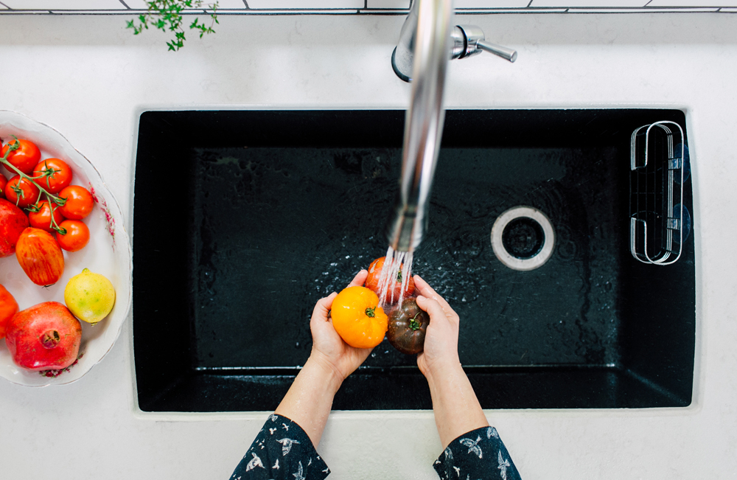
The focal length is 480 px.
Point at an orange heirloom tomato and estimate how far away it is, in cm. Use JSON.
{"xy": [359, 317], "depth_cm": 62.0}
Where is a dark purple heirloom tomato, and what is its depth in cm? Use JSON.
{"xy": [407, 327], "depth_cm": 66.0}
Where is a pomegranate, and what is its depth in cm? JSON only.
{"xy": [44, 337], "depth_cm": 58.6}
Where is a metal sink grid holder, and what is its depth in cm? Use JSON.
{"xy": [657, 193], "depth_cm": 70.5}
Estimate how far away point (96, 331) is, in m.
0.625
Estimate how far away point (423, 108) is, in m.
0.377
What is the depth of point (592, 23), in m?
0.650
